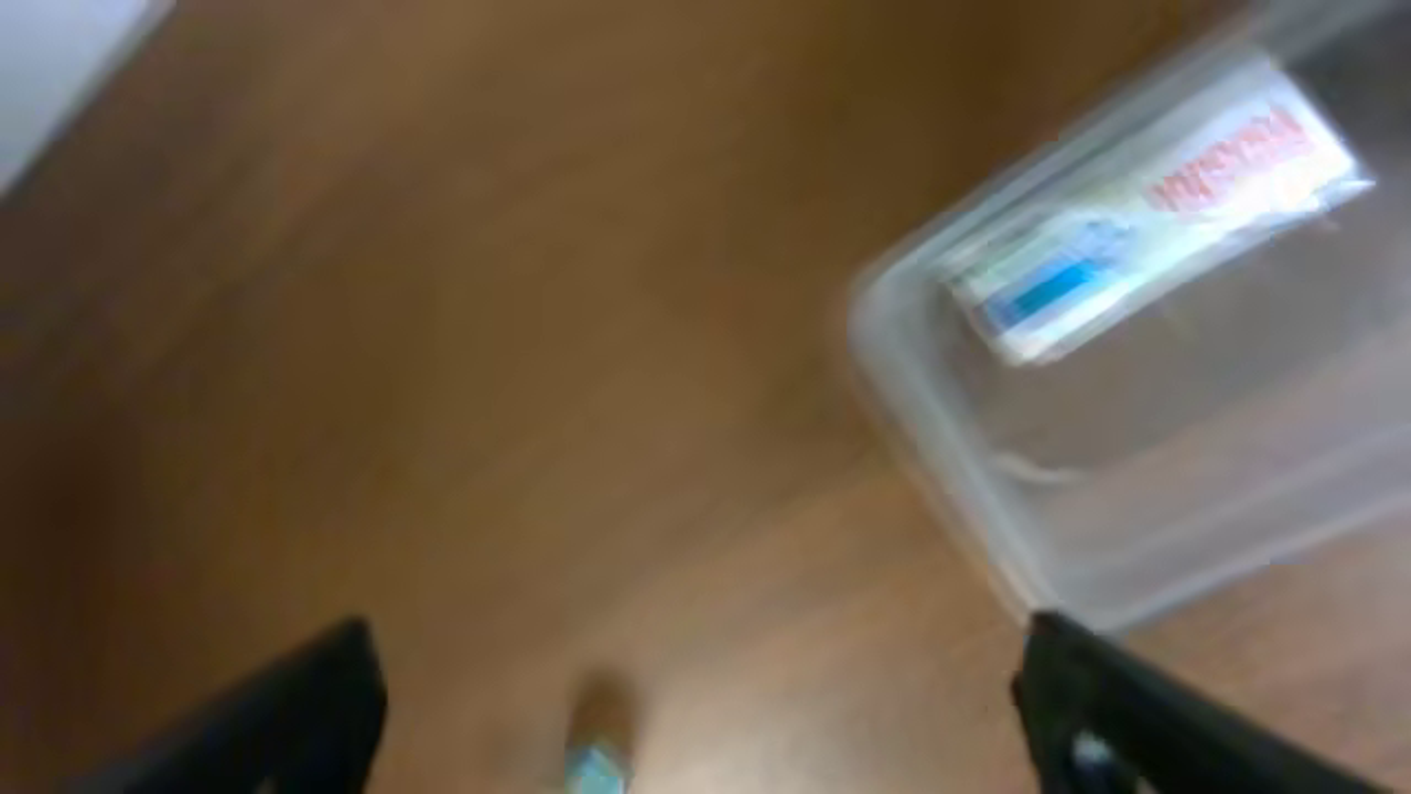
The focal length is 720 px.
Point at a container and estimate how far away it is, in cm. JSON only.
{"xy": [971, 497], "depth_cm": 32.8}
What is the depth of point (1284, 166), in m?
0.28
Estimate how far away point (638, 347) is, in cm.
36.5
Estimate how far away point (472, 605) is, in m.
0.41
